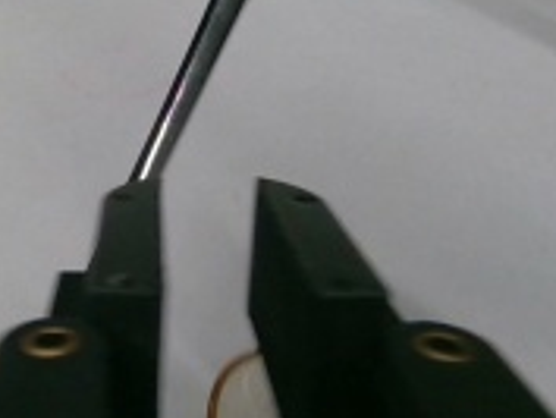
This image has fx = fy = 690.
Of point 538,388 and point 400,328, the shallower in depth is point 400,328.
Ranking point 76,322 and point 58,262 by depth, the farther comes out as point 58,262.
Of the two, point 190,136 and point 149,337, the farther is point 190,136.
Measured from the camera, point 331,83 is 7 in away.
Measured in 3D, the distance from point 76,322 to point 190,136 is 4 in.
